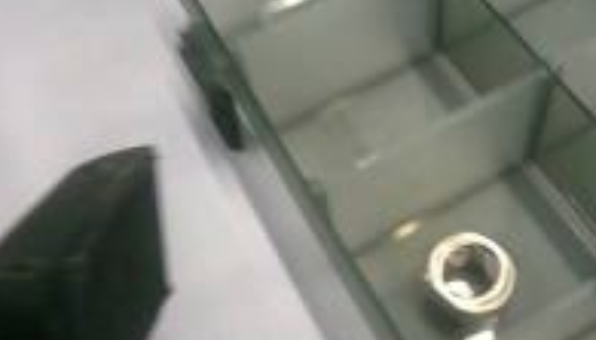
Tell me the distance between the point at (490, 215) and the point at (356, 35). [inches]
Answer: 2.5 inches
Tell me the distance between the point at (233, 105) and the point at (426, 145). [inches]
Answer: 2.3 inches
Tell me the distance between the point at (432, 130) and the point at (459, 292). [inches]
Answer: 1.8 inches
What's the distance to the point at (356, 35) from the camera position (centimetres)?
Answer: 19.0 centimetres
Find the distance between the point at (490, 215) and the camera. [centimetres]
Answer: 18.0 centimetres
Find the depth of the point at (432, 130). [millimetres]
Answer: 150 millimetres
